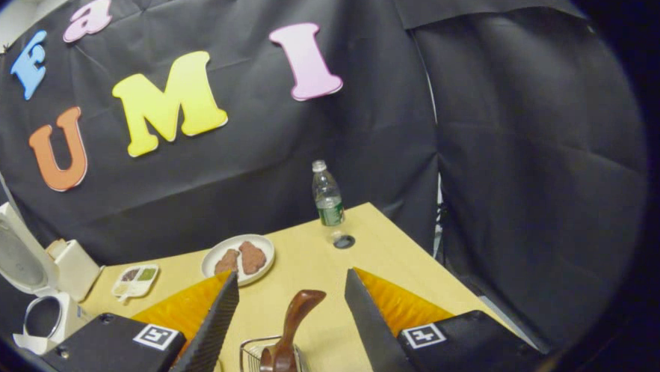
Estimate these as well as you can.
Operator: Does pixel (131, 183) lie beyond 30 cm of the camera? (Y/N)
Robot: Y
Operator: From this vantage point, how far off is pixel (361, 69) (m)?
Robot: 0.751 m
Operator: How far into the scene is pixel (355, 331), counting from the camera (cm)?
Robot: 33.1 cm
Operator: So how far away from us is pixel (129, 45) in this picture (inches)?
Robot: 18.4 in
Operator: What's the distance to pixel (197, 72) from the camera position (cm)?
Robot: 60.3 cm
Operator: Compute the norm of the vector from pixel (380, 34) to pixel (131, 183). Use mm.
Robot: 1075 mm
